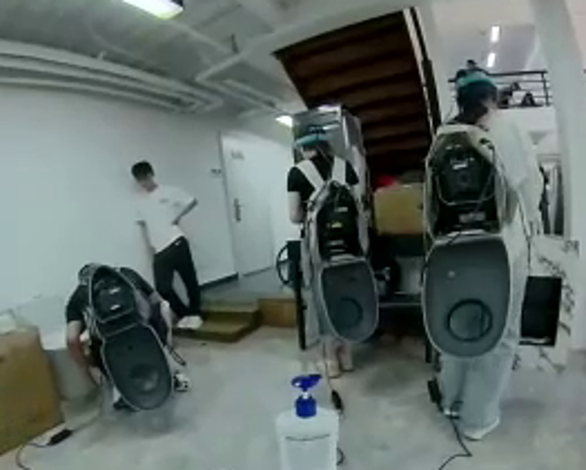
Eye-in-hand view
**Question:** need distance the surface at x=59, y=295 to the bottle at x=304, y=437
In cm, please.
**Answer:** 276.4 cm

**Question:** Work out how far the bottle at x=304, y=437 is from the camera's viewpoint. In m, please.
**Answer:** 0.407 m

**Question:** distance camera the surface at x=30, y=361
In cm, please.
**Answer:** 142.9 cm

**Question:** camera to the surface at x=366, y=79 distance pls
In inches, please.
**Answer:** 141.5 in

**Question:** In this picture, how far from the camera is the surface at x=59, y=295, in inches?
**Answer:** 92.8 in

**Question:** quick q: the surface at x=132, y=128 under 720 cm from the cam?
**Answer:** yes

